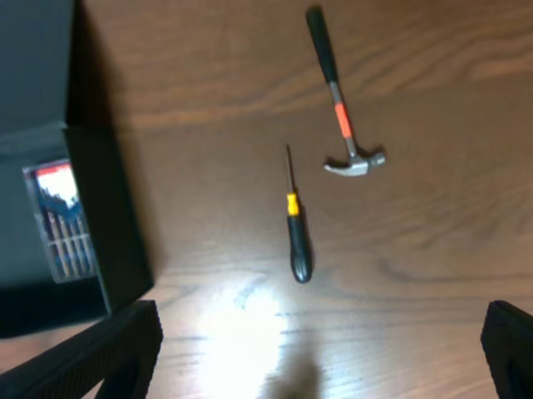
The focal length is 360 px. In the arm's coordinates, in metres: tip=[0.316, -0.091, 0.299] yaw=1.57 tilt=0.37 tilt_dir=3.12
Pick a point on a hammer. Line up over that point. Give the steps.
Hammer: pixel (360, 164)
Going straight down, the gripper lands at: (317, 212)
Offset right in the image ≈ 0.045 m
Offset up in the image ≈ 0.054 m
Image right, in the arm's axes = (cos(yaw), sin(yaw)) = (cos(1.57), sin(1.57)) = (0.001, 1.000)
Image up, in the arm's axes = (-sin(yaw), cos(yaw)) = (-1.000, 0.001)
Move = offset right × image right + offset up × image up = 0.045 × (0.001, 1.000) + 0.054 × (-1.000, 0.001) = (-0.054, 0.045) m
New position = tip + move = (0.316, -0.091) + (-0.054, 0.045) = (0.262, -0.046) m
Distance to move = √((-0.054)² + 0.045²) = 0.070 m
Already lined up (within 0.02 m)? 0.070 ≥ 0.02, so no
